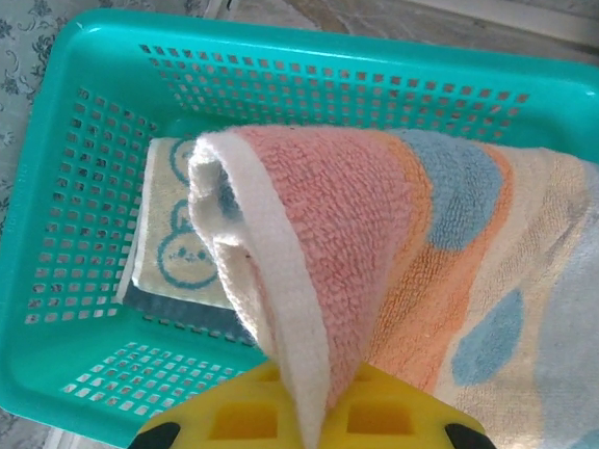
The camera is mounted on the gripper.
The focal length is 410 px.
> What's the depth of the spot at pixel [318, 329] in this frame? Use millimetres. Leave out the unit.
64
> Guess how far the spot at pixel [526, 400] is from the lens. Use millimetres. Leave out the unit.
135
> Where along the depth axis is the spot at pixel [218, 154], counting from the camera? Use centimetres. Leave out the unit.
7.0
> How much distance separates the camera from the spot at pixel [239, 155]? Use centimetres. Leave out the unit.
7.0
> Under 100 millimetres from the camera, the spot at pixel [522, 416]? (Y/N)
N
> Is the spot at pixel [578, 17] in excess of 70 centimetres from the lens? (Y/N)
N
